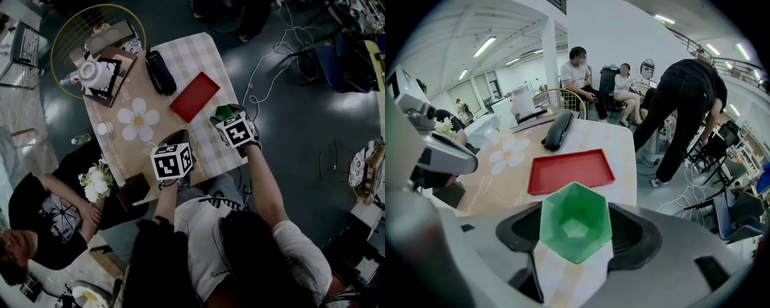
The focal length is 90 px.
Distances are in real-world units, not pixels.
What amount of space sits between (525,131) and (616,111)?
2.342 m

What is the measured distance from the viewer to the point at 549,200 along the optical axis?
3.79 inches

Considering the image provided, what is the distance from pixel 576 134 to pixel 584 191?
0.252 meters

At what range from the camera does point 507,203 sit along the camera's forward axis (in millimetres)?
168

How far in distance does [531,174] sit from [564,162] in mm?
91

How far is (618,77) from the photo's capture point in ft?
4.466

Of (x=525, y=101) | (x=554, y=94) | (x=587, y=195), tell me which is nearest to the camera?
(x=587, y=195)

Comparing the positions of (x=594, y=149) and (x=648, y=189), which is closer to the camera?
(x=594, y=149)

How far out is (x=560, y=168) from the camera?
0.753 feet

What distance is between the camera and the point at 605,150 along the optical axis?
270 millimetres

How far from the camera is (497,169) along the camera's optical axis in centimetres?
23.4

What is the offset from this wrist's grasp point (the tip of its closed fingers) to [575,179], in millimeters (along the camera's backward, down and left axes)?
(-101, 2, -2)

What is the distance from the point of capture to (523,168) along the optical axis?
23.6 cm

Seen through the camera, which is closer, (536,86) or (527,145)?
(527,145)

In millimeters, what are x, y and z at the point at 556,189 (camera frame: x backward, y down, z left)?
(-192, 75, 48)

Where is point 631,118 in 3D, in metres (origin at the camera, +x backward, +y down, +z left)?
(-1.712, -0.799, -1.153)

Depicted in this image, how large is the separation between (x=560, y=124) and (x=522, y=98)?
0.766 ft

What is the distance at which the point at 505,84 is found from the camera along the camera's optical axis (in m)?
3.017

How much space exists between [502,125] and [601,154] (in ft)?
9.580

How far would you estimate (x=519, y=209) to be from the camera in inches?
2.81

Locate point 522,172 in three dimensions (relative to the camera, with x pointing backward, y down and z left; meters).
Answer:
(-0.229, 0.046, 0.152)

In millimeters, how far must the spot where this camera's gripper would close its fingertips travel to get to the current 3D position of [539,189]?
122

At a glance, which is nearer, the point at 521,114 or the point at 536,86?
the point at 521,114

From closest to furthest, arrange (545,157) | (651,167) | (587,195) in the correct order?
(587,195) → (545,157) → (651,167)

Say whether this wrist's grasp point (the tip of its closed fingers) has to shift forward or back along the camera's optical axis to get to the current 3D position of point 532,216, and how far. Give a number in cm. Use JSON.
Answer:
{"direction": "back", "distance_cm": 3.3}

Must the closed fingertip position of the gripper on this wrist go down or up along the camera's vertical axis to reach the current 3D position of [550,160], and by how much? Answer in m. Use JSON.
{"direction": "up", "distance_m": 0.041}

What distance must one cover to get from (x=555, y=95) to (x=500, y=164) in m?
2.361
